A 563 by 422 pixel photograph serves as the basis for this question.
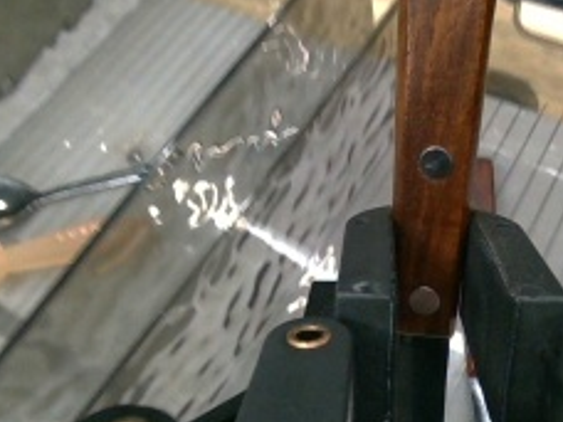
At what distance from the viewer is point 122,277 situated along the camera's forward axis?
0.651 feet

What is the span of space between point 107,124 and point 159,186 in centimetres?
13.0

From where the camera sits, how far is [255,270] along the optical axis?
198 millimetres

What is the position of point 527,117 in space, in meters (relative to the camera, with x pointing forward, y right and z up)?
(0.251, 0.122, 0.047)

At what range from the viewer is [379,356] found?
72 millimetres

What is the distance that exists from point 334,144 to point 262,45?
0.153 ft

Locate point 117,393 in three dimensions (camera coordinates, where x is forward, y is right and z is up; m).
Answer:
(0.159, -0.045, -0.051)

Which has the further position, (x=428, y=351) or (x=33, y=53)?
(x=33, y=53)

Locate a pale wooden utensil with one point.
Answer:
[38,252]

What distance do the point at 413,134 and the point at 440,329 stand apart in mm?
34

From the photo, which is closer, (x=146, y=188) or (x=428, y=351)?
(x=428, y=351)

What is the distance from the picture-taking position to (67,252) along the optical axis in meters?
0.27

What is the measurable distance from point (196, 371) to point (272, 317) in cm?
4.7

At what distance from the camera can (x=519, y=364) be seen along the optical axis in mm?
68

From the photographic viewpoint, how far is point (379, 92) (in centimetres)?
22.5

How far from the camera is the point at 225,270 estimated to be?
7.07 inches

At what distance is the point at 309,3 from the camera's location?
22.5cm

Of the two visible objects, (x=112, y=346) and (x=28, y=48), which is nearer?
(x=112, y=346)
